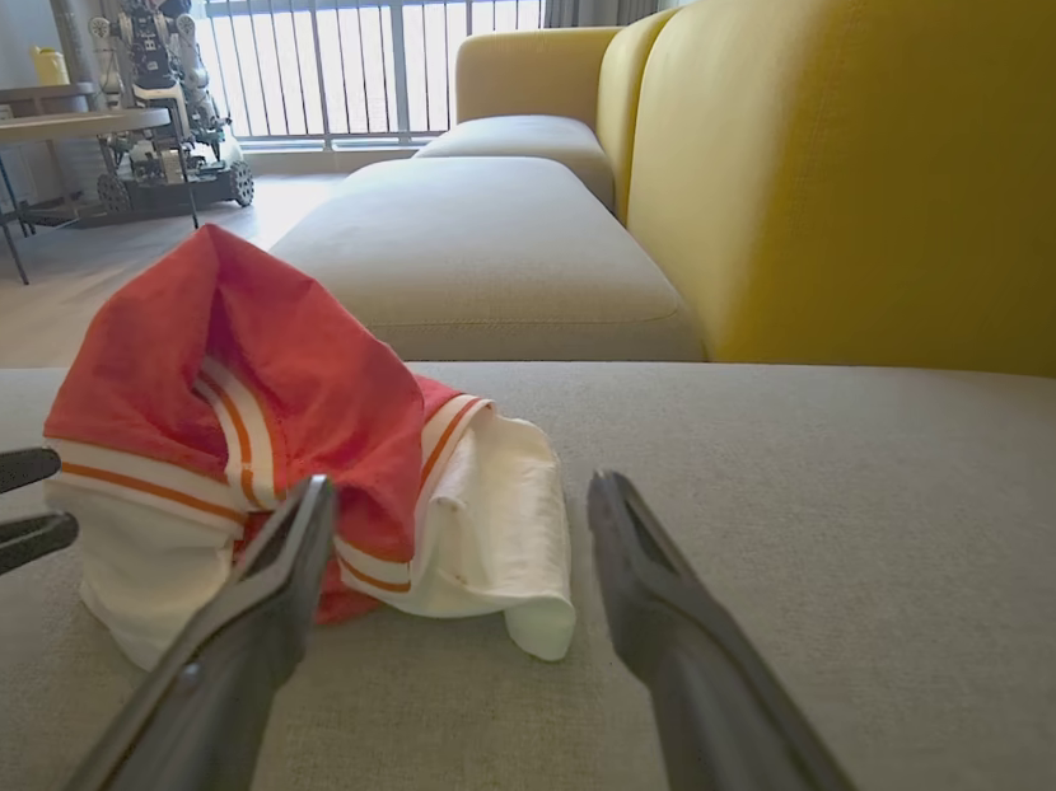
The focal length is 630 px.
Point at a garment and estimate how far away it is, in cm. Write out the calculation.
Location: (237, 392)
Edges: (56, 448), (544, 438)
Apparent size = √((544 − 56)² + (448 − 438)²) = 488 px
Actual size ≈ 19.1 cm
Depth = focal length × actual size / apparent size = 630 × 19.1 / 488 = 24.7 cm
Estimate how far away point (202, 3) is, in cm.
357.3
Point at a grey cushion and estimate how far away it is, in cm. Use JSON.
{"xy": [972, 544], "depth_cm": 26.2}
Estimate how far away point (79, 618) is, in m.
0.245
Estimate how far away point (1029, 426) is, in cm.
35.3
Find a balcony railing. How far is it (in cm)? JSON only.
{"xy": [327, 55], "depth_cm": 363.6}
